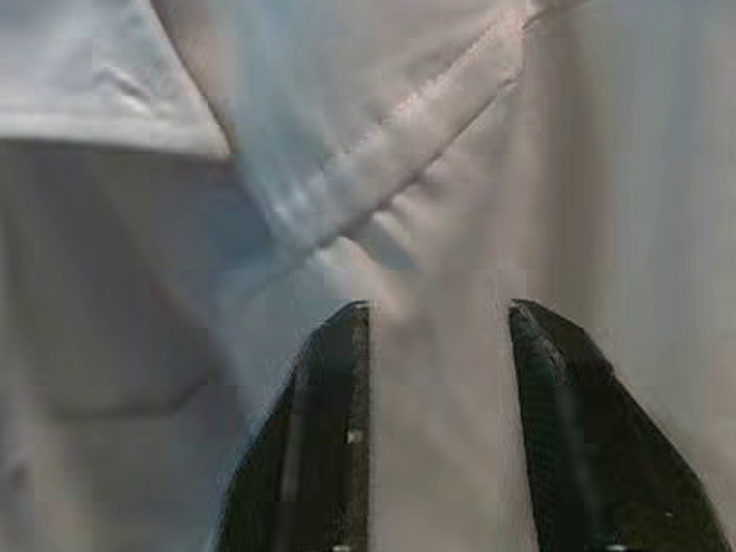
Prompt: If I'm looking through this camera, how far away is the spot at column 536, row 333?
Response: ~3.7 in

Prompt: Depth reading at the spot at column 664, row 464?
Response: ~3.1 in

Prompt: Distance of the spot at column 357, row 420 from the lens?
Response: ~3.4 in

